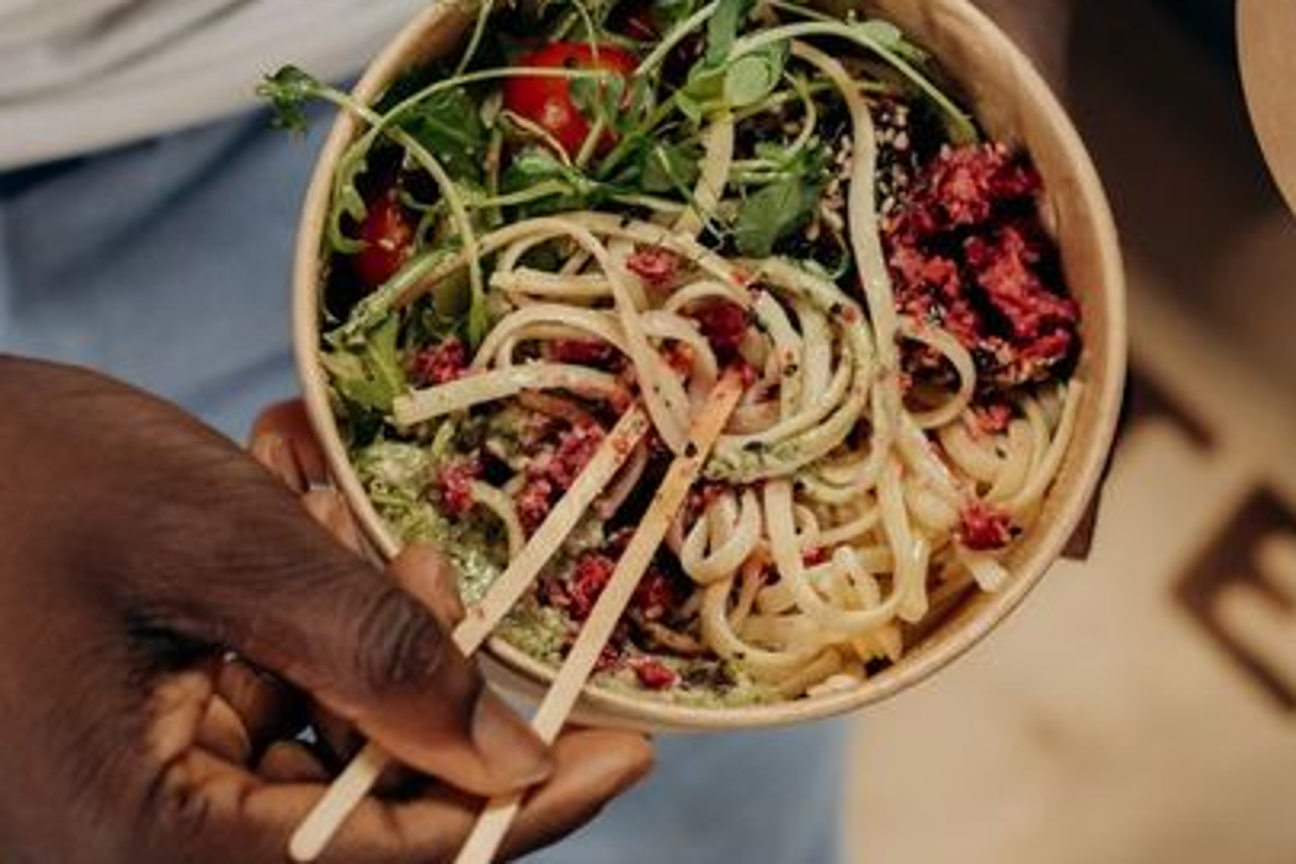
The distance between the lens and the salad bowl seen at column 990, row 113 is 67.8 centimeters.
